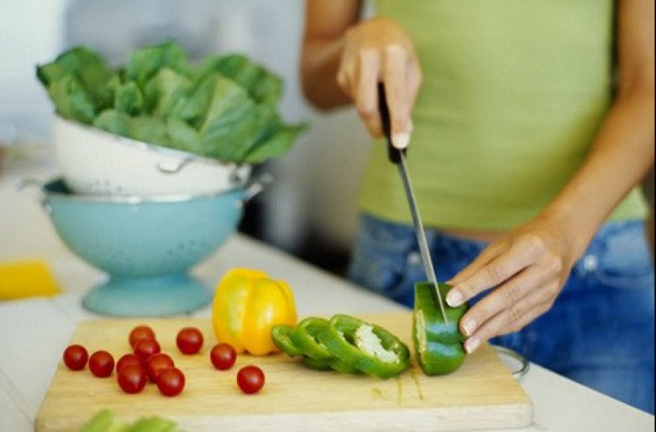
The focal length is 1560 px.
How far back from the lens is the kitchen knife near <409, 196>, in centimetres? 147.1 cm
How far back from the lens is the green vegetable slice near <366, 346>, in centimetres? 138.0 cm
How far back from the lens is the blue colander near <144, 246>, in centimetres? 159.2 cm
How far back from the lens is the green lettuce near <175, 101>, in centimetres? 157.0 cm
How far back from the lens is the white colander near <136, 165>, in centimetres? 156.5 cm
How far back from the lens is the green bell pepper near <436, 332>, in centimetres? 136.4 cm
